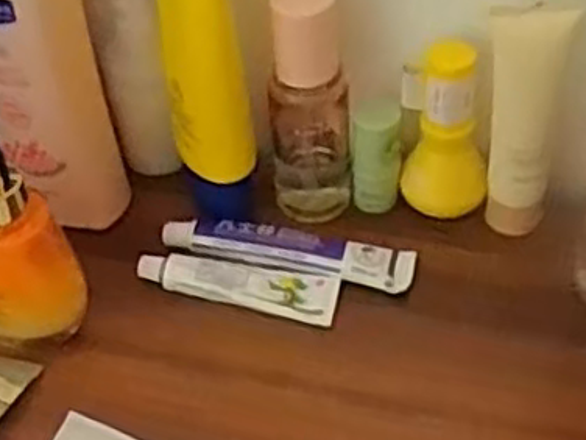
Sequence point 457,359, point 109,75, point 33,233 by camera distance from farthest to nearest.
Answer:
1. point 109,75
2. point 457,359
3. point 33,233

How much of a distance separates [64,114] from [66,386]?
0.139 meters

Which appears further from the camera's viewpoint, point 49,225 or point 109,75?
point 109,75

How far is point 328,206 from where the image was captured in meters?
0.568

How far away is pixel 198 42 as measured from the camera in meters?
0.458

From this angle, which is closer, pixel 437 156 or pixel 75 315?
pixel 75 315

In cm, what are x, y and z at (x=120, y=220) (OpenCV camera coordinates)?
(-9.9, 0.0, 56.8)

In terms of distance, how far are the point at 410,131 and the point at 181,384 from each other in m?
0.181

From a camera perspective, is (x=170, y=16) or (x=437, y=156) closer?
(x=170, y=16)

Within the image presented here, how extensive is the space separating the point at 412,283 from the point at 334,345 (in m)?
0.055

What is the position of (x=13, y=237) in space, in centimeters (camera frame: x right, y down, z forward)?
(-12.7, 0.8, 44.6)

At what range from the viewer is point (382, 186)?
0.553 meters

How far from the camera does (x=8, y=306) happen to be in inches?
18.31

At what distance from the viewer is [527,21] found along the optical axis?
18.19 inches

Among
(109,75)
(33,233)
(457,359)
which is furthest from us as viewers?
(109,75)

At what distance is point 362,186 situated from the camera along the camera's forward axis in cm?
55.5

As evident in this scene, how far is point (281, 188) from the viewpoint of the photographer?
567mm

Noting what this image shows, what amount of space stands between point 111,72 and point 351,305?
0.186 metres

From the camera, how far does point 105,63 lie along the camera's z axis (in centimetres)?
54.6

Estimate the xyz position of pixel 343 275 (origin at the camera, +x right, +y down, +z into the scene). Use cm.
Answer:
(2.6, 2.9, 52.0)

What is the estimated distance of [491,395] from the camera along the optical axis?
19.15 inches

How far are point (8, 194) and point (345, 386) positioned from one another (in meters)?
0.184
